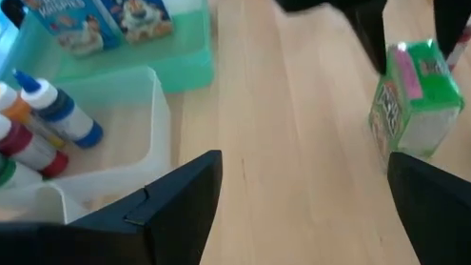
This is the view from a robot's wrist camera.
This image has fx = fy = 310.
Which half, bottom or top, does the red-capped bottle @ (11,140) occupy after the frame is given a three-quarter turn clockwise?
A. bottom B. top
A
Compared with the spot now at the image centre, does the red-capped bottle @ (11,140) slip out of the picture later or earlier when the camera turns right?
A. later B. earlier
B
